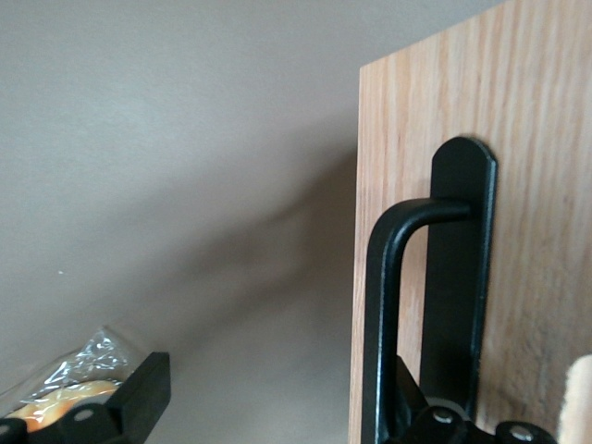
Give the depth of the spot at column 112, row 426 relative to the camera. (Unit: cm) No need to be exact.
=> 10 centimetres
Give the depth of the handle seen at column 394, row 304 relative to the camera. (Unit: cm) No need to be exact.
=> 12 centimetres
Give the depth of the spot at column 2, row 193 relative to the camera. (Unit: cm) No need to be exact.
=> 28 centimetres
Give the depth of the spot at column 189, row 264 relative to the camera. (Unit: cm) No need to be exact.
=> 34 centimetres
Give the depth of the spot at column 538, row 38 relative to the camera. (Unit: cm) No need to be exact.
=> 11 centimetres
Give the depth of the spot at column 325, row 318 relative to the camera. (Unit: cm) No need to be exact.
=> 39 centimetres
